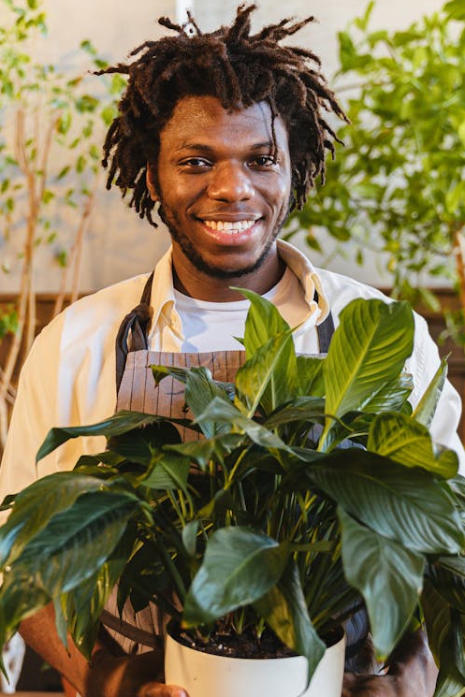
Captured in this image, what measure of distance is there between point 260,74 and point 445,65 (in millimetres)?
919

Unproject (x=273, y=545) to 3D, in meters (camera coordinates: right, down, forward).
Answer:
(0.04, 0.18, 0.87)

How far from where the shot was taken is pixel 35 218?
2604mm

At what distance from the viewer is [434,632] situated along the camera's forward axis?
1044mm

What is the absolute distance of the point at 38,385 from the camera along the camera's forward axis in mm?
1328

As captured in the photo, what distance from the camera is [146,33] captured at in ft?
8.88

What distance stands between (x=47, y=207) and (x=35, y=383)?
1.55 metres

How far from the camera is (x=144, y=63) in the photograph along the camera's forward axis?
4.45 feet

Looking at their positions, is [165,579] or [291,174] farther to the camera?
[291,174]

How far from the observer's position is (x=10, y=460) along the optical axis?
4.27 feet

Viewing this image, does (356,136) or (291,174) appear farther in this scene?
(356,136)

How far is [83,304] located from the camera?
1.40 meters

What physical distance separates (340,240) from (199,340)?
118 centimetres

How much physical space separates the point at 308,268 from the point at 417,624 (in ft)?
1.66

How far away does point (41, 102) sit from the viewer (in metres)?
2.70

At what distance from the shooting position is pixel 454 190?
2.01 m

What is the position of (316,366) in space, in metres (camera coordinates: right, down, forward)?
(0.09, 0.02, 1.03)

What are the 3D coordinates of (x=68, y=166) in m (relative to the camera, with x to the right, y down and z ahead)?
(-0.41, -0.46, 2.50)

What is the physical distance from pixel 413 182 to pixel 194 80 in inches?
43.6

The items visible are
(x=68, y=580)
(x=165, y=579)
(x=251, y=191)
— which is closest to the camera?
(x=68, y=580)

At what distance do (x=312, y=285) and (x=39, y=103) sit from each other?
160 cm

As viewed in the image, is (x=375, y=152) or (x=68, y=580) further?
(x=375, y=152)

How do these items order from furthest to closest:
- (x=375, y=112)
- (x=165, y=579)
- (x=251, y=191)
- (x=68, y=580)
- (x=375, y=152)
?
(x=375, y=152) → (x=375, y=112) → (x=251, y=191) → (x=165, y=579) → (x=68, y=580)
